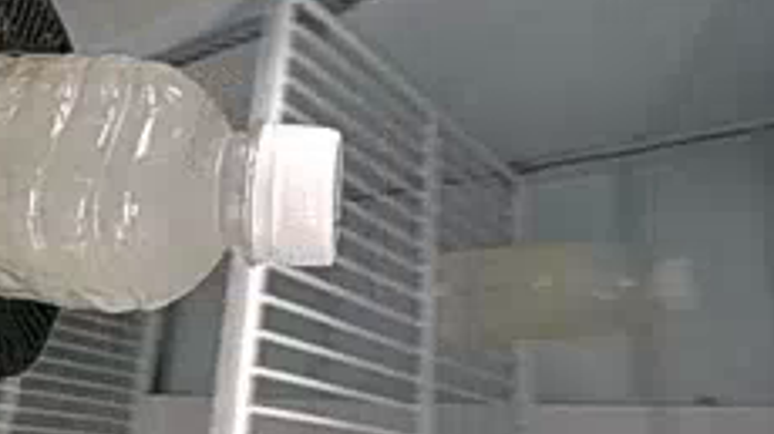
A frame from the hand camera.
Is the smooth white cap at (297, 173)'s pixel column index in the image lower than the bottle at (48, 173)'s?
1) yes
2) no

2

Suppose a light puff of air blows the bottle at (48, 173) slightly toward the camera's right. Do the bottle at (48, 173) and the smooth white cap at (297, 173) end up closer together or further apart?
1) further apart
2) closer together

2

